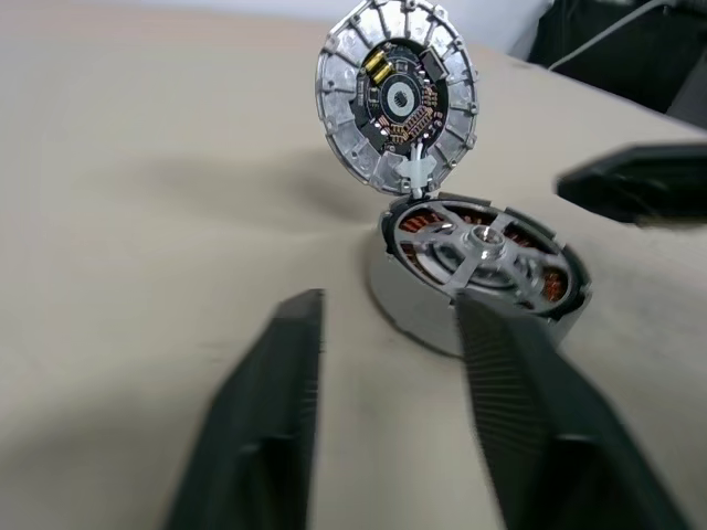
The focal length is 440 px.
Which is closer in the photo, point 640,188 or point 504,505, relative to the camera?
point 504,505

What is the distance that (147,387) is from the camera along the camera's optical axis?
0.453 ft

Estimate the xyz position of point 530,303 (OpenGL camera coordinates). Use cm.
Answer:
(7.0, -1.5, -17.2)

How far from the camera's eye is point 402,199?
216 mm

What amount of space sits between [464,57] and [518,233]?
0.10 meters

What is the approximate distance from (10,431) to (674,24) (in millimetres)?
1083

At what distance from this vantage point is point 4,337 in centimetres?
14.3

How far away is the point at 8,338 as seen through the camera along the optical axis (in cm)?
14.3

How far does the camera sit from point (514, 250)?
197mm

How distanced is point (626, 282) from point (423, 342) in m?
0.14

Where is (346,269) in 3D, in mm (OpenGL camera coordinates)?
(-4, -2, -208)

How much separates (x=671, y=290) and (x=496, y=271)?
0.433 ft

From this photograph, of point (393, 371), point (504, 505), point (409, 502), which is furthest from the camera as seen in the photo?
point (393, 371)

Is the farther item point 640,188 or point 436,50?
point 436,50

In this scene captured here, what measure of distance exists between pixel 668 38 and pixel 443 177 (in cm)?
88.2

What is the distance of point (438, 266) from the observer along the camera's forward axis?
7.04 inches

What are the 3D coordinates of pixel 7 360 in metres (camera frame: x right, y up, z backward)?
(-0.111, -0.030, -0.137)

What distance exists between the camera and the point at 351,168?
0.665ft

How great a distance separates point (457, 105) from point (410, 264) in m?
0.10

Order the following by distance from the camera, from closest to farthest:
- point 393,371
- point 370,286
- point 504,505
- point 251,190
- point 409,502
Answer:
point 504,505 < point 409,502 < point 393,371 < point 370,286 < point 251,190

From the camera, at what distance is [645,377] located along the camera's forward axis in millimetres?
184

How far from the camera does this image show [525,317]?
84 millimetres

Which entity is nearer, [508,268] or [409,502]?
[409,502]
